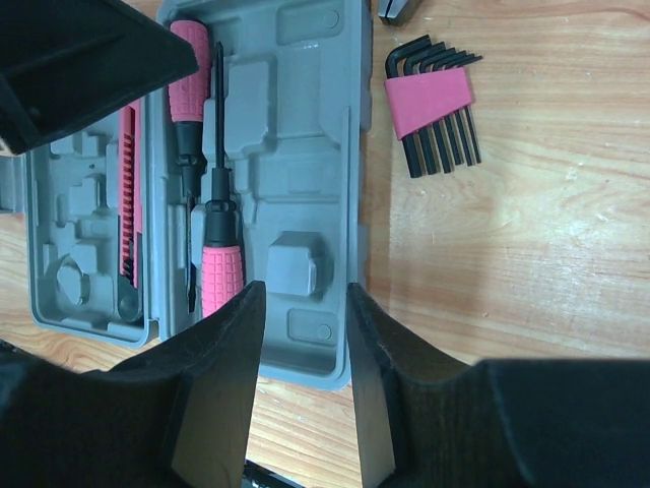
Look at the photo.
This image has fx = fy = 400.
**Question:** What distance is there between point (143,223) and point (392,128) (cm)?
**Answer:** 15.1

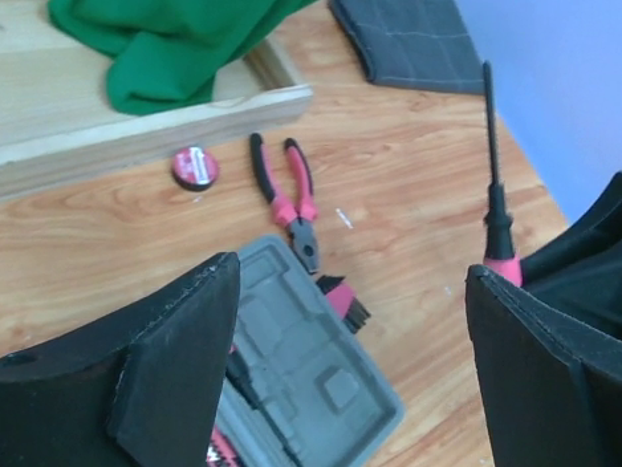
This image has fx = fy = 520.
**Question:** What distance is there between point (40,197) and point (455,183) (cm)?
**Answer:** 47.2

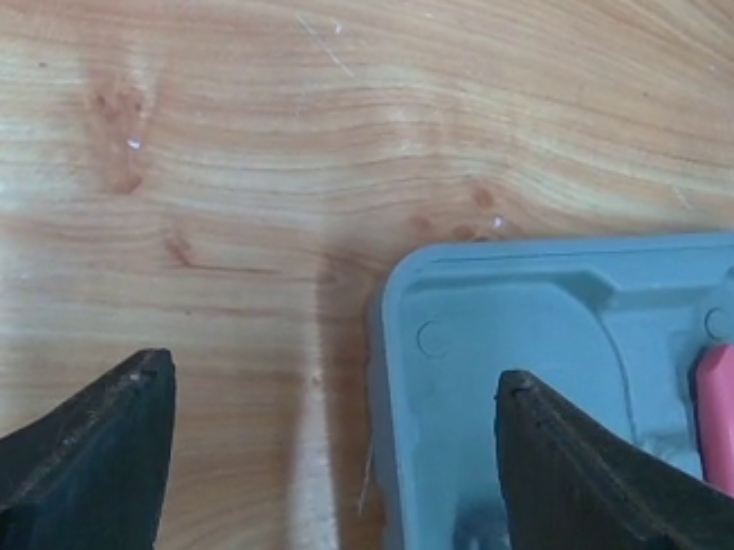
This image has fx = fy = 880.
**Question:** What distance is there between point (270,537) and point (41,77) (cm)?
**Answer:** 11.6

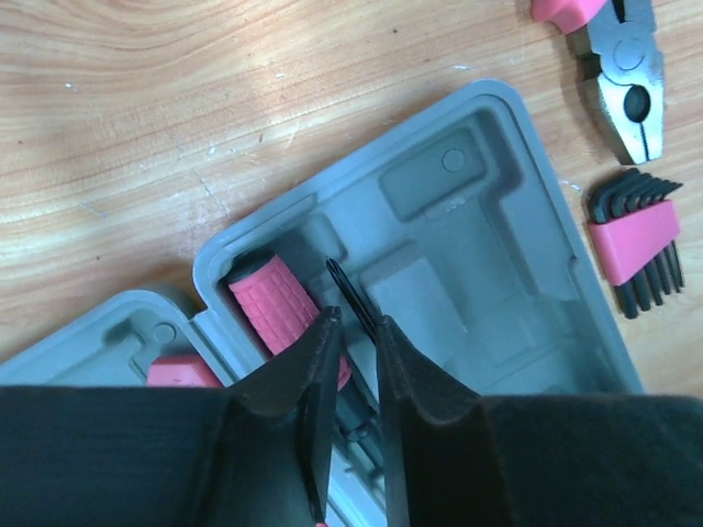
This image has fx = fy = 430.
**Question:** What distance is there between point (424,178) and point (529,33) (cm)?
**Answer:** 6.7

